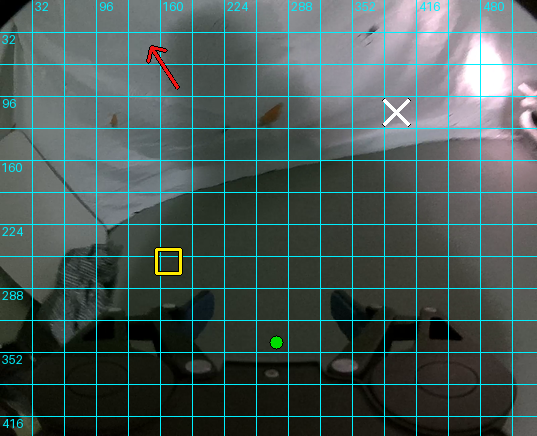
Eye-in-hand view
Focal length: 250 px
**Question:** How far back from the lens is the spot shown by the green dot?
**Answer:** 30.1cm

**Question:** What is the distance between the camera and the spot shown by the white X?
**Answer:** 48.2cm

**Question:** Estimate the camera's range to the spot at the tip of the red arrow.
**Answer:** 39.1cm

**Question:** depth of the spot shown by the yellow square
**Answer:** 52.0cm

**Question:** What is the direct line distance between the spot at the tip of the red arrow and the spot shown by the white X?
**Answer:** 58.8cm

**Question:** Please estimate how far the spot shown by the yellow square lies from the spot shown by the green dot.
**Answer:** 33.4cm

